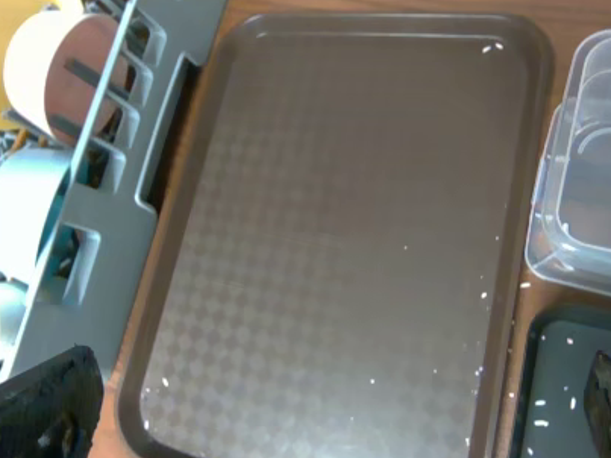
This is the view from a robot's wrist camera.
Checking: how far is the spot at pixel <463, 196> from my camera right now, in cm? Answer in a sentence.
The range from the camera to the spot at pixel <463, 196> is 37.1 centimeters.

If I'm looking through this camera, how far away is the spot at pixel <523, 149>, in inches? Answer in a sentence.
Relative to the camera, the spot at pixel <523, 149> sits at a depth of 14.2 inches.

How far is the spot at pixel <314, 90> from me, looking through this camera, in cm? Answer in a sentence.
From the viewpoint of this photo, the spot at pixel <314, 90> is 44.0 centimeters away.

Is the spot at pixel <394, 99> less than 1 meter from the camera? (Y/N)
Y.

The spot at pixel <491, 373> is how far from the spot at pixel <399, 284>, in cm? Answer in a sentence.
Measured point to point, the spot at pixel <399, 284> and the spot at pixel <491, 373> are 9.0 centimeters apart.

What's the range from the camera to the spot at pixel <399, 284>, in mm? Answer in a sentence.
Measured from the camera, the spot at pixel <399, 284> is 374 millimeters away.

